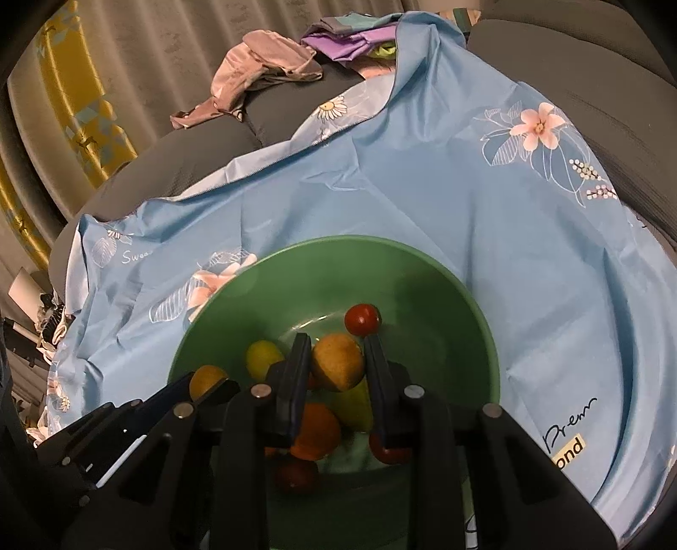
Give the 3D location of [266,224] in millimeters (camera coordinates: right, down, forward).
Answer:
(-109, -77, 369)

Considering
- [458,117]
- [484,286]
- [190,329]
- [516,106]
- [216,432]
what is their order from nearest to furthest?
1. [216,432]
2. [190,329]
3. [484,286]
4. [516,106]
5. [458,117]

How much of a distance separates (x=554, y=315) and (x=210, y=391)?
0.26m

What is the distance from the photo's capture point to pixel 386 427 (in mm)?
65

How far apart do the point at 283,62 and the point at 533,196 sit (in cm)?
51.3

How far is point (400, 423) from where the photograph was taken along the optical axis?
6.6 centimetres

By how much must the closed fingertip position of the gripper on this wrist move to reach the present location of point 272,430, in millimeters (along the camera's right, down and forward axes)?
(-21, 8, -65)

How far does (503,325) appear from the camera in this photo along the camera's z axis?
185 millimetres

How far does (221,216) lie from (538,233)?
1.670 feet

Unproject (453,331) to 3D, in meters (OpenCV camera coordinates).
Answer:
(0.069, 0.033, 0.145)

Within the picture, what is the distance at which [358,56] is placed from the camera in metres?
0.42

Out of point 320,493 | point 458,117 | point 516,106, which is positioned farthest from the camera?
point 458,117

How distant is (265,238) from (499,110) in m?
0.49

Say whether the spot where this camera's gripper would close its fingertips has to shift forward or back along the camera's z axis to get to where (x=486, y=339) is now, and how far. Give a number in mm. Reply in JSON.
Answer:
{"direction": "back", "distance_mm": 23}

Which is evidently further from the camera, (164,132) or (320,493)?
(164,132)

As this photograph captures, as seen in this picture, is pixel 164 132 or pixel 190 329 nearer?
pixel 190 329

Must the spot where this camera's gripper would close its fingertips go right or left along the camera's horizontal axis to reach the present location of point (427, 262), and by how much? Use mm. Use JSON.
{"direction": "right", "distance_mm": 51}

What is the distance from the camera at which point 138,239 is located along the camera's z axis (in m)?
0.46

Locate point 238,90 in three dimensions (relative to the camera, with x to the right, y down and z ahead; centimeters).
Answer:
(-21.1, -39.0, 41.1)

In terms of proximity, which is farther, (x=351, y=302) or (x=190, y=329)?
(x=351, y=302)

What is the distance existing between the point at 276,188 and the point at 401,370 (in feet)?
1.39

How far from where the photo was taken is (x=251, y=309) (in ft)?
0.68

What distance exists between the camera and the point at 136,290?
371mm

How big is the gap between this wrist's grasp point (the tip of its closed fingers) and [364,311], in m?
0.08

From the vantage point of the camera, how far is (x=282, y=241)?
1.043 feet

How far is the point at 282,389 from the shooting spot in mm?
78

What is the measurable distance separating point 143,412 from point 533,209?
1.403 feet
